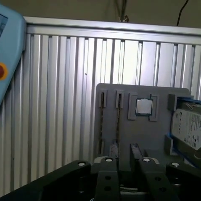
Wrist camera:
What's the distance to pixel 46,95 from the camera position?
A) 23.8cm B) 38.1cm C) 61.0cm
B) 38.1cm
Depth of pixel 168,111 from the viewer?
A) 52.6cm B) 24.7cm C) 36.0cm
C) 36.0cm
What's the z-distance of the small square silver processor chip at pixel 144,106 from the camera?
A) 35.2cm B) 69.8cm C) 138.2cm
A) 35.2cm
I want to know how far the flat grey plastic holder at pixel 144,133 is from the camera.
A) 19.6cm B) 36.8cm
B) 36.8cm
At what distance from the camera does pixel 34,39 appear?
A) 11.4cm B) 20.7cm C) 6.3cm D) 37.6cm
D) 37.6cm
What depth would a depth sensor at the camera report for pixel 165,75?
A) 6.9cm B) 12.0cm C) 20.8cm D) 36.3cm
D) 36.3cm
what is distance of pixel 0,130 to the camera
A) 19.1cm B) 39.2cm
B) 39.2cm
